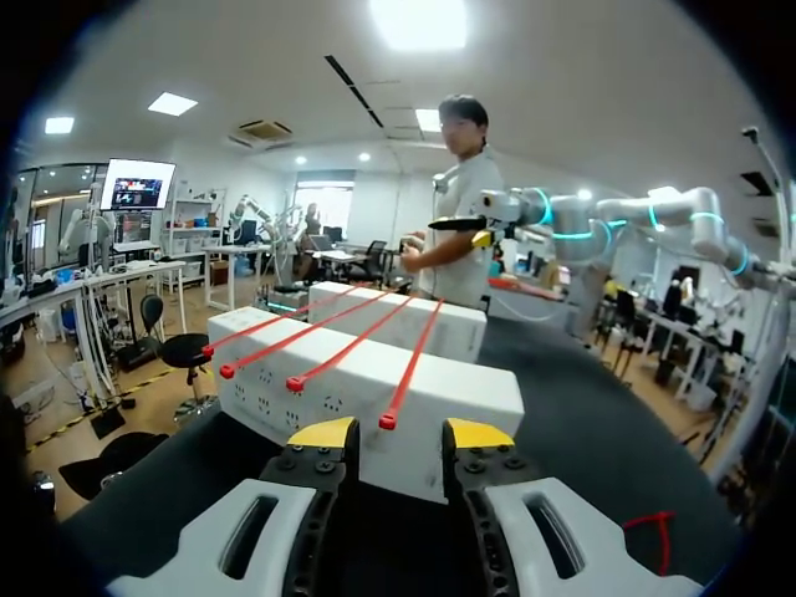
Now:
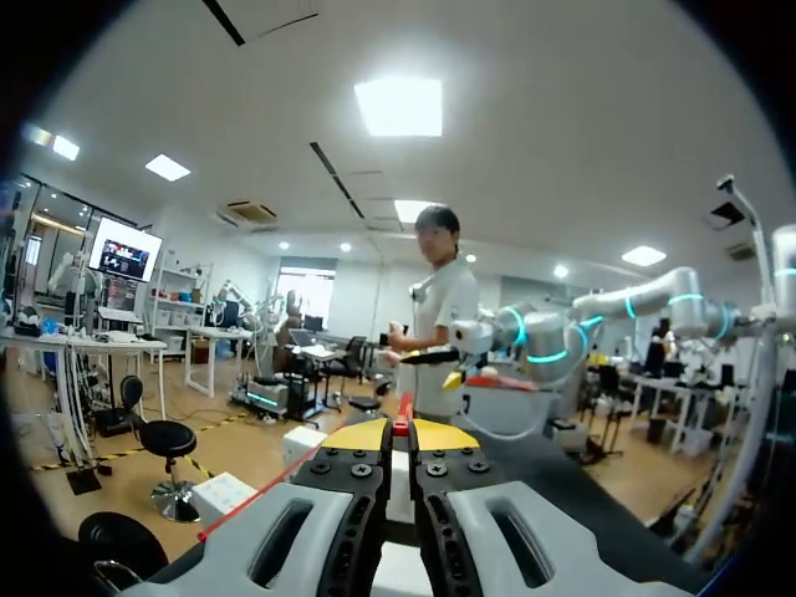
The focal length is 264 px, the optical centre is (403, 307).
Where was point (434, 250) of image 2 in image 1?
[459, 143]
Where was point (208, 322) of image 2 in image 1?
[225, 242]
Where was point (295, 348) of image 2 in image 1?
[315, 253]
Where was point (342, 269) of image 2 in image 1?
[361, 179]
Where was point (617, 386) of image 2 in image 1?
[633, 315]
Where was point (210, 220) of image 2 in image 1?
[222, 145]
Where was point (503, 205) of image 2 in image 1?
[527, 119]
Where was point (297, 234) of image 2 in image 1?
[314, 148]
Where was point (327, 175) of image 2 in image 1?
[344, 87]
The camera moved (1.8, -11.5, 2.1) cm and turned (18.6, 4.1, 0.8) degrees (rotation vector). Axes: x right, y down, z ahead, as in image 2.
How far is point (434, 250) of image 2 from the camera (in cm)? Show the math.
Same point in image 1: (459, 143)
Lens distortion: too large to triangulate
Depth by eye ~ 108.4 cm
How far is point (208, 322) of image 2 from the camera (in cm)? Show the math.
Same point in image 1: (225, 242)
Lens distortion: too large to triangulate
Depth by eye ~ 409.3 cm
